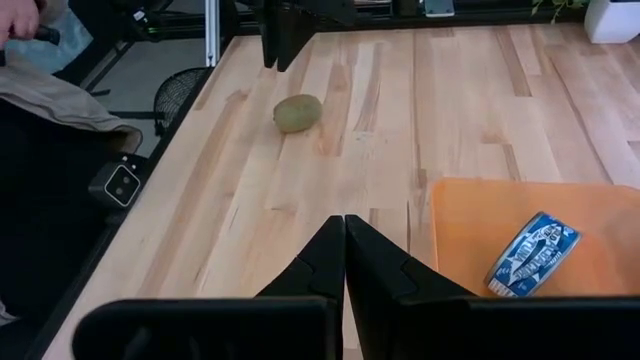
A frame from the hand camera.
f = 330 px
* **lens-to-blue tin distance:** 24.8 cm
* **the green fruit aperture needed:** 5.2 cm
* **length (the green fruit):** 7.8 cm
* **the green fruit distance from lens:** 47.0 cm
